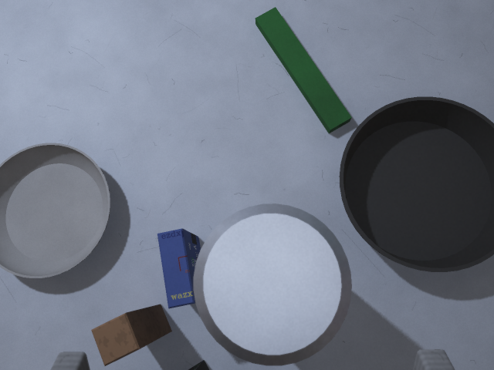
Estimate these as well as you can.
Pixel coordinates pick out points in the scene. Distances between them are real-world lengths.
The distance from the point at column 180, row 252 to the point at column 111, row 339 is 2 inches.
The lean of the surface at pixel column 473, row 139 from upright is 14 deg.
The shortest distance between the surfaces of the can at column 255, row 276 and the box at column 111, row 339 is 2 inches.
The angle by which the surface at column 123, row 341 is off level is 0 deg.
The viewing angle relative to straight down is 13 deg.
